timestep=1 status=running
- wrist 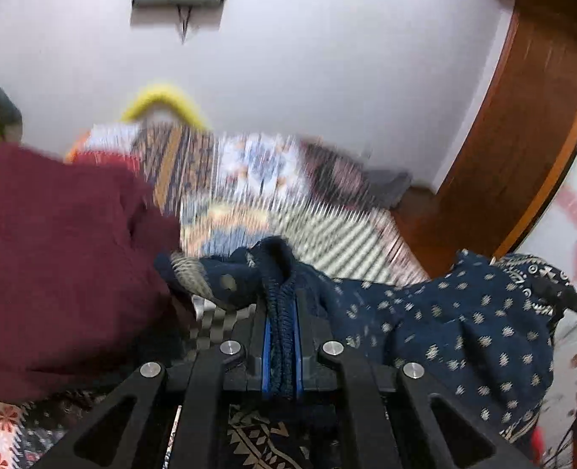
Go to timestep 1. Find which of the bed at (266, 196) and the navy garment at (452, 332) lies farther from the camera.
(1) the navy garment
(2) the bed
2
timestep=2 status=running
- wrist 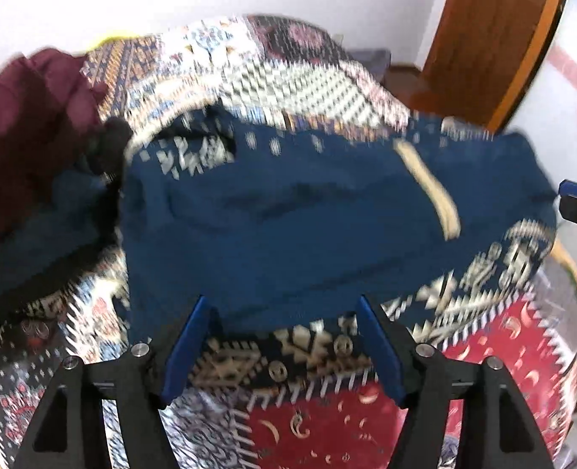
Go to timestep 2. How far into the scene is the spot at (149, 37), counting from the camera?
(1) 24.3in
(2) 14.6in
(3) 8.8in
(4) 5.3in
2
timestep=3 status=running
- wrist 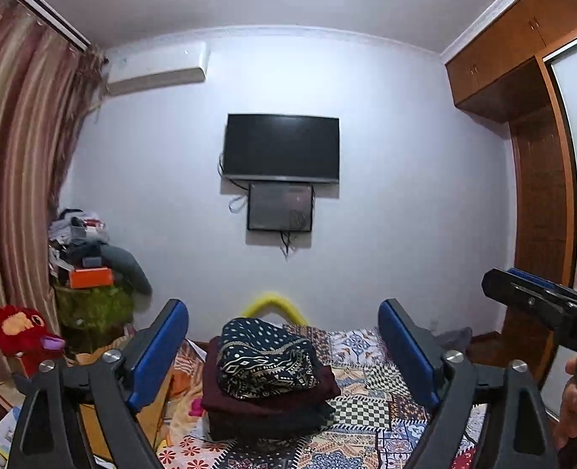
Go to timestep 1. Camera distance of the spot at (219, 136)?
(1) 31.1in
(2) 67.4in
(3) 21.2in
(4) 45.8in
3
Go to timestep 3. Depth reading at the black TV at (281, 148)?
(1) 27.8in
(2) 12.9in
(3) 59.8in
3
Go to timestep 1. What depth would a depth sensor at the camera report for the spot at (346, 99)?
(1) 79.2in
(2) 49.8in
2
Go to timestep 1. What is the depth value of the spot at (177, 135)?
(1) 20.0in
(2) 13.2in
1
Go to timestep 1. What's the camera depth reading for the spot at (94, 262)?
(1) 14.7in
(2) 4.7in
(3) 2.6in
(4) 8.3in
2
